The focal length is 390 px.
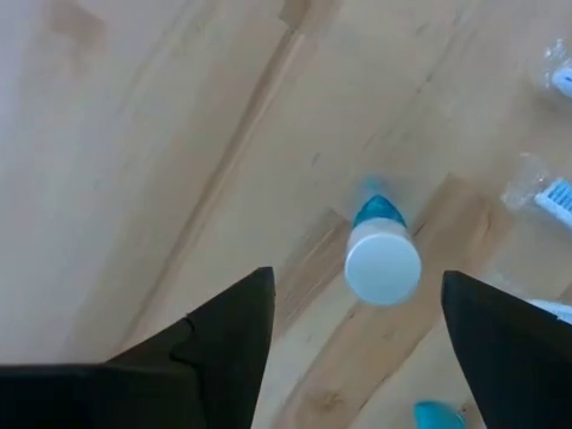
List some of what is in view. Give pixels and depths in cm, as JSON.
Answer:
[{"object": "white-capped bottle", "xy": [383, 253], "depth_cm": 11.0}]

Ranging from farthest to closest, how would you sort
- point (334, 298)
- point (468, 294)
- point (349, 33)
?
point (334, 298)
point (349, 33)
point (468, 294)

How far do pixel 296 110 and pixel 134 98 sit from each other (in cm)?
8.5

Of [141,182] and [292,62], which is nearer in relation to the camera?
[292,62]

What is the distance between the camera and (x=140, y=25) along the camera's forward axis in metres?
0.20

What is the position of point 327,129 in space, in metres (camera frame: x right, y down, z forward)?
(0.021, -0.043, 0.194)

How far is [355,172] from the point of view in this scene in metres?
0.20

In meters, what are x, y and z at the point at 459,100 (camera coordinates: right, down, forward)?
(0.084, -0.055, 0.180)

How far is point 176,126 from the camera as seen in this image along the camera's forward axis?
0.21 meters

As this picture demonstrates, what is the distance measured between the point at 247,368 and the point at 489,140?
162mm

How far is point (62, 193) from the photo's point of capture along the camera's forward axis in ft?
0.75

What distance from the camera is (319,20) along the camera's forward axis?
0.600 feet

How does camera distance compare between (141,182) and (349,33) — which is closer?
(349,33)

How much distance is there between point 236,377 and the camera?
7.6 cm

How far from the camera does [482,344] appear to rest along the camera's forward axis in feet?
0.26

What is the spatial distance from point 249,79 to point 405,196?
3.88 inches

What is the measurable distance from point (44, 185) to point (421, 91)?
209 millimetres

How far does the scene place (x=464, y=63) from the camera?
0.577ft
